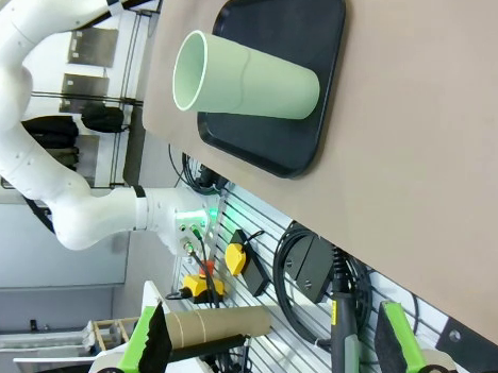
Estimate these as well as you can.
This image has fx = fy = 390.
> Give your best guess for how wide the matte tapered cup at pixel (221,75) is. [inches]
2.9 inches.
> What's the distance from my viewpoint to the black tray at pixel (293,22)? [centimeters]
49.5 centimeters.
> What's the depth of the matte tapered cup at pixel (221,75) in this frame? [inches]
14.4 inches.
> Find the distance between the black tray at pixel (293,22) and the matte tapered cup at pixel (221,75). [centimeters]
20.0 centimeters.
